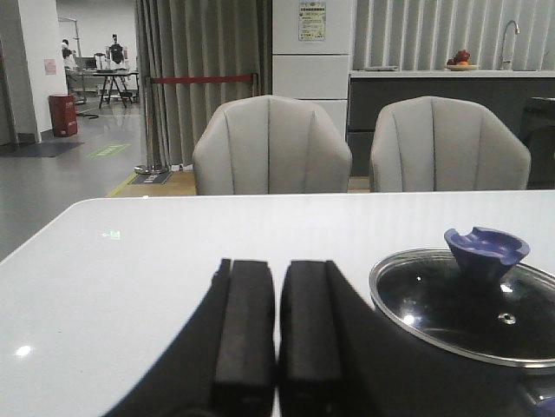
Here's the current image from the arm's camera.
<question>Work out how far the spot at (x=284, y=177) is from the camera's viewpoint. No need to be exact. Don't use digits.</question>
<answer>four feet</answer>
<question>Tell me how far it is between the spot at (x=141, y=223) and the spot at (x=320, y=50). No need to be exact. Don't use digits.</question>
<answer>nine feet</answer>
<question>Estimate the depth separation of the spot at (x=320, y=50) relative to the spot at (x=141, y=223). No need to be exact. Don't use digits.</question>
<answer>eight feet</answer>
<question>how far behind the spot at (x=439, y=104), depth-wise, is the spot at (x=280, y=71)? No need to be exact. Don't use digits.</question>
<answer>six feet</answer>
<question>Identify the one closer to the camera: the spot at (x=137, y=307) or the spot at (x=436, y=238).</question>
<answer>the spot at (x=137, y=307)</answer>
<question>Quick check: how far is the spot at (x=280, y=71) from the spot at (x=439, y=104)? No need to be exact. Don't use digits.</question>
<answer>six feet</answer>
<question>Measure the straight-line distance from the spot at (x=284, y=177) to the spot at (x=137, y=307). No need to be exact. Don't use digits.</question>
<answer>three feet</answer>
